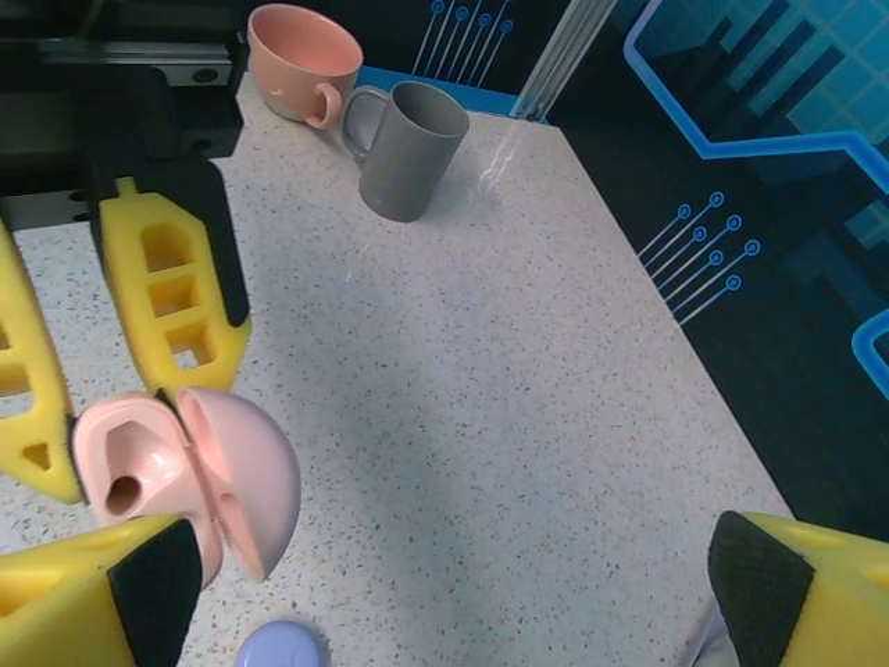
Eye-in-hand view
> Figure out whether the pink case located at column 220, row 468 lies left or right of the hand.
left
> how far do I still have to push forward to be even with the pink case
0.023 m
